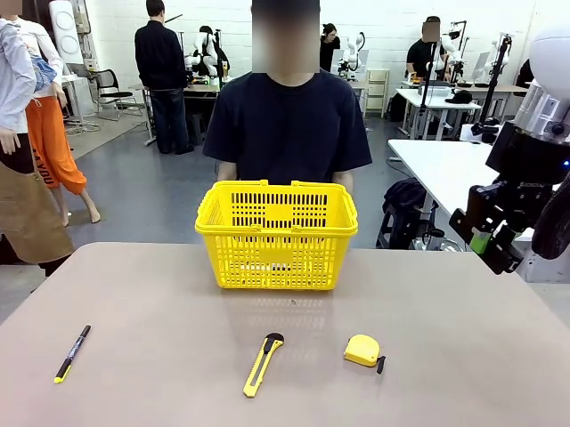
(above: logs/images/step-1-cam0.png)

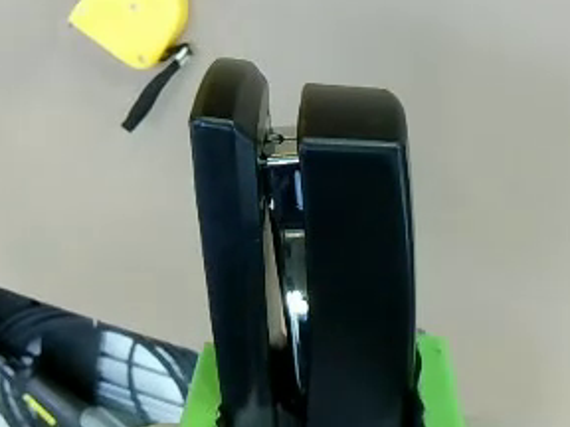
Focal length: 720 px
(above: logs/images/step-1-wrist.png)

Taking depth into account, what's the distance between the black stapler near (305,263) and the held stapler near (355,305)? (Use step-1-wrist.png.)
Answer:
approximately 1.1 cm
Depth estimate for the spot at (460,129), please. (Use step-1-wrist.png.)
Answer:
approximately 40.1 cm
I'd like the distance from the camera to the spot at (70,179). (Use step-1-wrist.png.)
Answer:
approximately 45.0 cm
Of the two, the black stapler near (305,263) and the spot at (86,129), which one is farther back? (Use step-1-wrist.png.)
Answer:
the spot at (86,129)
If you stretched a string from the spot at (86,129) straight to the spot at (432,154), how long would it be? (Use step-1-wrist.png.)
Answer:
approximately 21.4 cm
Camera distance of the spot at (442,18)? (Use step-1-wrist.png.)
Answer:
approximately 38.2 cm
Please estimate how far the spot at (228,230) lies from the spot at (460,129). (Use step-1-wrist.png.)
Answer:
approximately 31.6 cm
